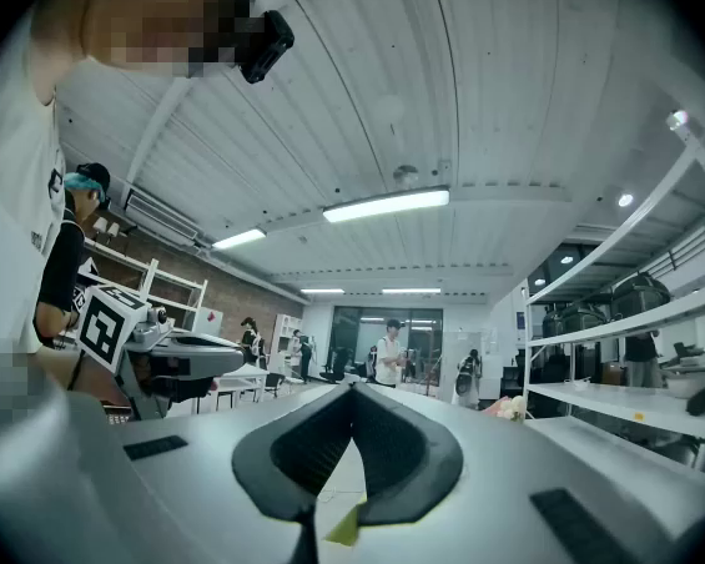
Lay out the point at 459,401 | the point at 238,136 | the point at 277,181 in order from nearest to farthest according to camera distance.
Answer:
1. the point at 238,136
2. the point at 277,181
3. the point at 459,401

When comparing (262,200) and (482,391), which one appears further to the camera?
(482,391)

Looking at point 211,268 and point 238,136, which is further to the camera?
point 211,268

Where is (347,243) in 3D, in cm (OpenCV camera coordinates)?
(-8.5, -65.0, 318.6)

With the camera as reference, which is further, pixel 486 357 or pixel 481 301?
pixel 481 301

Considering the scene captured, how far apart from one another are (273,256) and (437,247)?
3278mm

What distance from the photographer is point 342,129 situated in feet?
4.393

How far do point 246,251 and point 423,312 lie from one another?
474.2 cm

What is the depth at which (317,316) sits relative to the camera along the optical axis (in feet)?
18.310

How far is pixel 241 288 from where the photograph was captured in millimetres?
4444

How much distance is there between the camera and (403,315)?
203.53 inches

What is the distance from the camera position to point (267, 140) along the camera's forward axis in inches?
57.15

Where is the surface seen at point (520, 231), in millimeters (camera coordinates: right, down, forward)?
(2295, -715, 2046)

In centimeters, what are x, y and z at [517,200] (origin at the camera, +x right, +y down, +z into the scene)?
(159.0, -80.9, 141.7)

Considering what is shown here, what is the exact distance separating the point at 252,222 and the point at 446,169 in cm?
276.0

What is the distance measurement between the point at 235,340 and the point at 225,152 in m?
4.069

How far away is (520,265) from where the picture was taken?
2.645 metres

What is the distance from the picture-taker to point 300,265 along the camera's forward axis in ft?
14.190

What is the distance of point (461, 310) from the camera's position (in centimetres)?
470.9

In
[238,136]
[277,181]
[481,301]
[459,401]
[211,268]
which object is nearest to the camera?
[238,136]

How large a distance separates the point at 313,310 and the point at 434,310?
11.665 feet

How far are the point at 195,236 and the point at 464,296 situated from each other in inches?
247.17

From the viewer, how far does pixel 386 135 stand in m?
1.347
